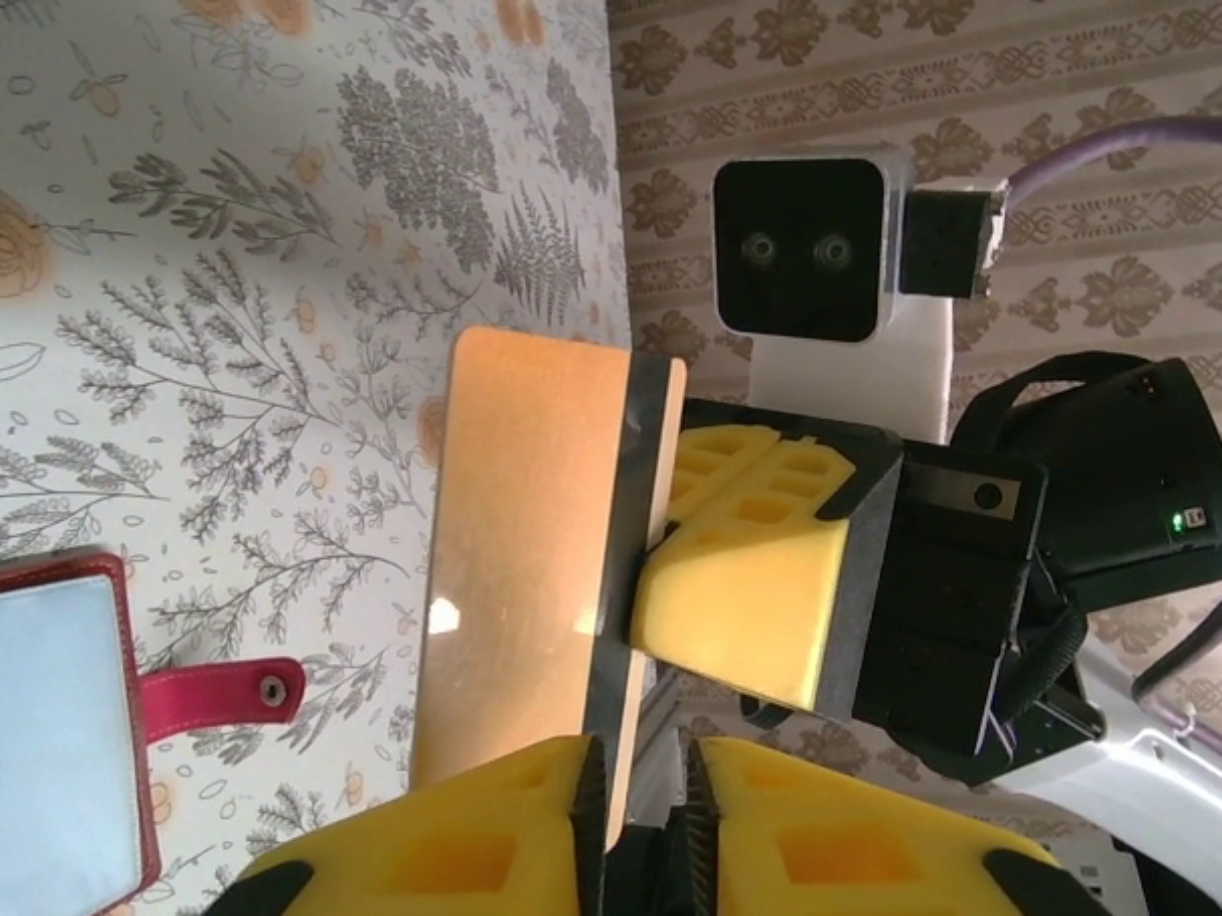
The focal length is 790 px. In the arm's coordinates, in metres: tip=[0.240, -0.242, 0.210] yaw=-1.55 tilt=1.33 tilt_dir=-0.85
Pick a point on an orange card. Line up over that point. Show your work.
Orange card: at (526, 584)
Where the gripper would land: (462, 765)
Gap right in the picture ≈ 0.000 m
Gap up in the picture ≈ 0.023 m
Picture right, in the arm's axes = (cos(yaw), sin(yaw)) = (cos(-1.55), sin(-1.55)) = (0.021, -1.000)
Picture up, in the arm's axes = (-sin(yaw), cos(yaw)) = (1.000, 0.021)
Move = gap right × picture right + gap up × picture up = 0.000 × (0.021, -1.000) + 0.023 × (1.000, 0.021) = (0.023, 0.000) m
Goal = tip + move = (0.240, -0.242) + (0.023, 0.000) = (0.263, -0.242) m
Distance to move = √(0.023² + 0.000²) = 0.023 m
Lined up already (within 0.02 m)? 0.023 ≥ 0.02, so no
